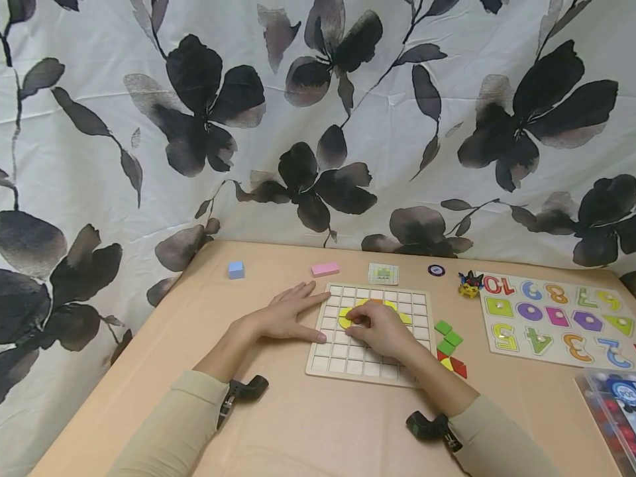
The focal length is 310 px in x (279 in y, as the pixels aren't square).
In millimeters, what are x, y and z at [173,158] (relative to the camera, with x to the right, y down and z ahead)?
(-249, -154, 559)

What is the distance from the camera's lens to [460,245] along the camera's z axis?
0.709m

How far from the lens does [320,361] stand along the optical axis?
1.756ft

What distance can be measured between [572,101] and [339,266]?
54.8 cm

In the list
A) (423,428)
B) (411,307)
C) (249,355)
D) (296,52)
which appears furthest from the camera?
(411,307)

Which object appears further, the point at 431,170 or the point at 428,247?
the point at 428,247

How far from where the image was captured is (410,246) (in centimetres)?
74.0

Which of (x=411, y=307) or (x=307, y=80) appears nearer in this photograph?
(x=307, y=80)

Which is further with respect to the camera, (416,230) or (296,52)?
(416,230)

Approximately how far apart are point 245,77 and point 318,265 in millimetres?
439

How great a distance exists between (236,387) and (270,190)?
436 millimetres

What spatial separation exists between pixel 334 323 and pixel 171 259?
357 mm

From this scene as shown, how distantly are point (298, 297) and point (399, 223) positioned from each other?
0.293 meters

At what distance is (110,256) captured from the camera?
55.4cm

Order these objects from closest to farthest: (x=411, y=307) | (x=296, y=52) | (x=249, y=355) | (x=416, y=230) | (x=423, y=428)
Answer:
(x=423, y=428)
(x=296, y=52)
(x=249, y=355)
(x=411, y=307)
(x=416, y=230)

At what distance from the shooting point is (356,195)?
656 millimetres

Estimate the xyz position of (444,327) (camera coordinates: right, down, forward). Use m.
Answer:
(0.242, 0.189, 0.576)

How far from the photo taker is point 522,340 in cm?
54.2

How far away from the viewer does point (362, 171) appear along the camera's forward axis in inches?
24.20

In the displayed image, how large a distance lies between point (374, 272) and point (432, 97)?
1.336 feet

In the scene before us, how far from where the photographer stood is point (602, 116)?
47.0cm

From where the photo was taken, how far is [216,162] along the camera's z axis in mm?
642

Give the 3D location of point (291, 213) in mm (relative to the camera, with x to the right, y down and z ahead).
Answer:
(-61, -66, 730)
